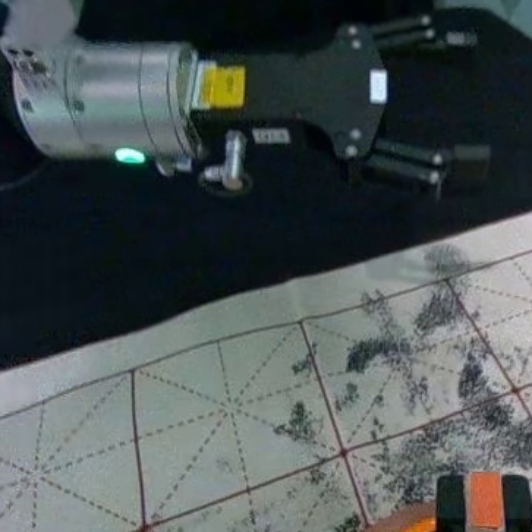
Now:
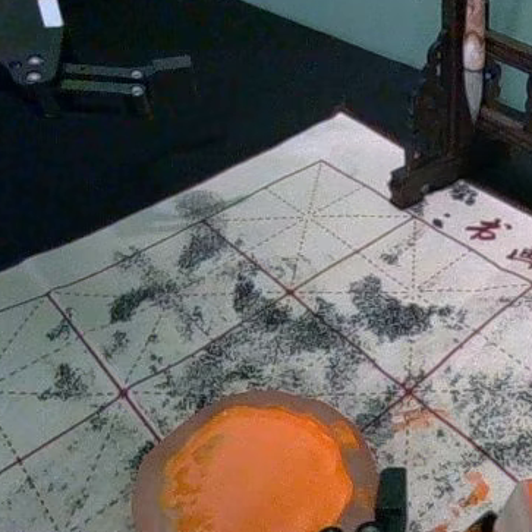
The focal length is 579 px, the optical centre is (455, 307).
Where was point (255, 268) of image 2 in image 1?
[486, 351]
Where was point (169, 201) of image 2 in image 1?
[420, 249]
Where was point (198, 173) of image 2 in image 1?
[450, 225]
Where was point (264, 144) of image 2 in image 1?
[519, 206]
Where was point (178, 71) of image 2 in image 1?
[475, 162]
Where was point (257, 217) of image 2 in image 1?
[498, 290]
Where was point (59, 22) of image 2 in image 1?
[383, 98]
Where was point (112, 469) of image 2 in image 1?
[319, 531]
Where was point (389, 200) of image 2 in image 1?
out of view
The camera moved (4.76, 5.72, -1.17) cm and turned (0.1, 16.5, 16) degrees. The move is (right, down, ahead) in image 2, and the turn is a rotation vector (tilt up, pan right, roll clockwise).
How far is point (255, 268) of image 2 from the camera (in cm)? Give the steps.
Same point in image 1: (486, 351)
Lens distortion: small
Corrected for the turn = (486, 351) rotated by (-0.1, -16.5, -16) degrees = (330, 366)
Parallax in y = 366 − 268 = 98 px
Pixels from centre = 366 − 307 = 59 px
Depth = (focal length × move down − pixels from centre × move ahead) / parallax = (579 × 5.72 − 59 × (-1.17)) / 98 = (3311.88 − (-69.03)) / 98 = 3380.91 / 98 = 34.5 cm
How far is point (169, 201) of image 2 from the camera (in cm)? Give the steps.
Same point in image 1: (420, 249)
Lens distortion: small
Corrected for the turn = (420, 249) rotated by (-0.1, -16.5, -16) degrees = (231, 283)
Parallax in y = 283 − 201 = 82 px
Pixels from centre = 283 − 307 = -24 px
Depth = (focal length × move down − pixels from centre × move ahead) / parallax = (579 × 5.72 − (-24) × (-1.17)) / 82 = (3311.88 − 28.08) / 82 = 3283.8 / 82 = 40.0 cm
